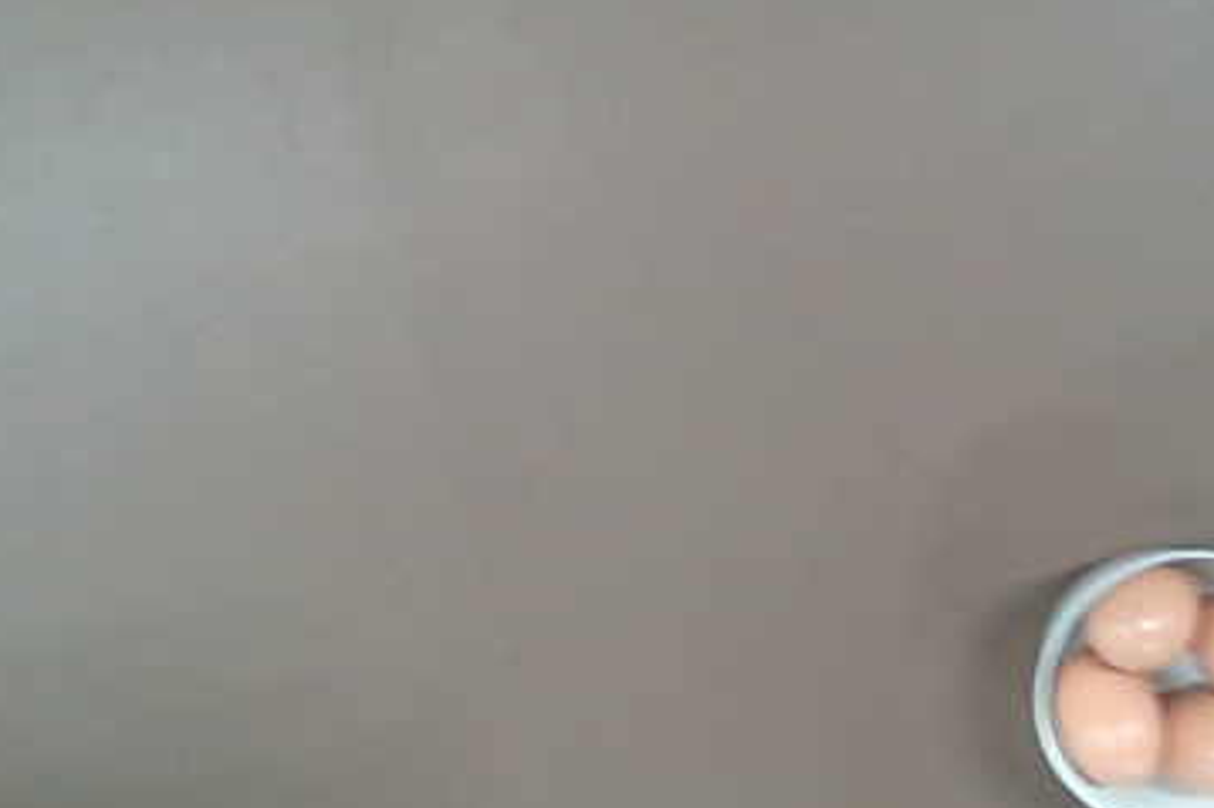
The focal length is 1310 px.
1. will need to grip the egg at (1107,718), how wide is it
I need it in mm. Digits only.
40
